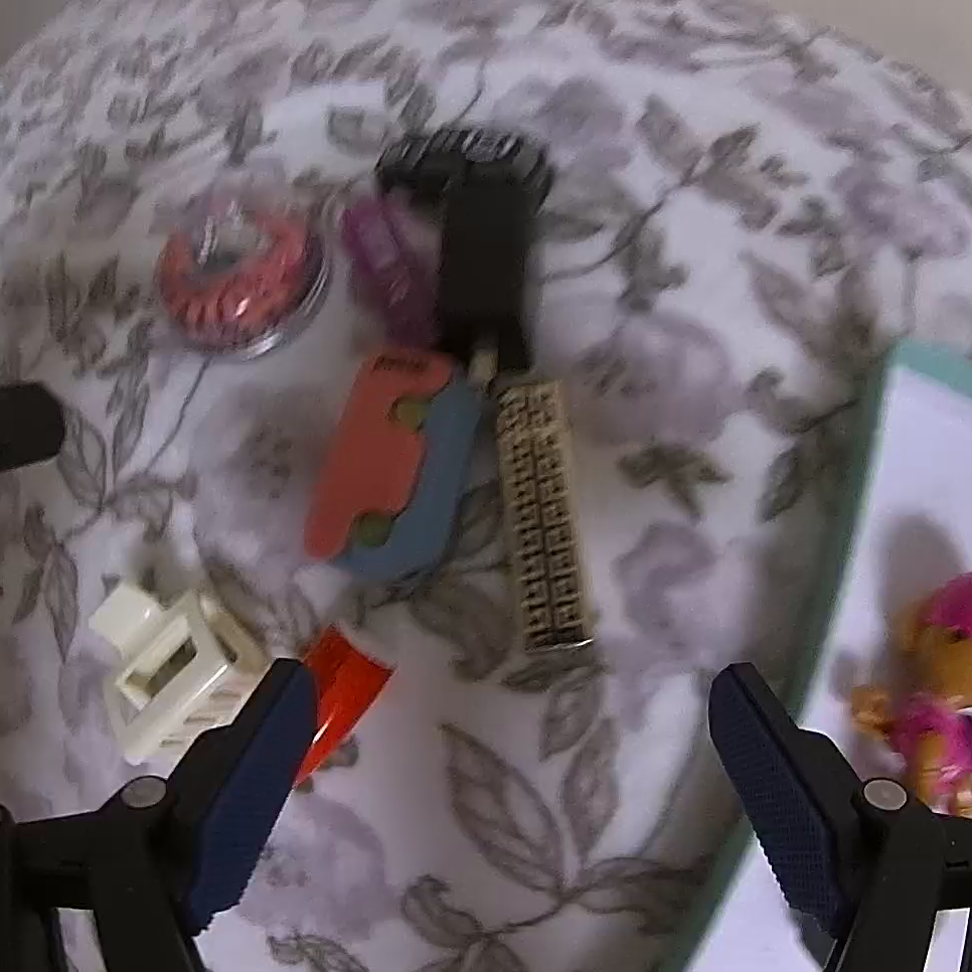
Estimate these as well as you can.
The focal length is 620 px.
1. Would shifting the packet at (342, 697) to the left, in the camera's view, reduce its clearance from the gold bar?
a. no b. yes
a. no
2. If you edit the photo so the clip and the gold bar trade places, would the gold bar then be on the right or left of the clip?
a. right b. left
b. left
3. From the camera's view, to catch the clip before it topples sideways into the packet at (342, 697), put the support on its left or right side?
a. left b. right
b. right
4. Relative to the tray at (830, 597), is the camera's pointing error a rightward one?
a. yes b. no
b. no
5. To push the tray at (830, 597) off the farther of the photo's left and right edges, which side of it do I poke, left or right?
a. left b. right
b. right
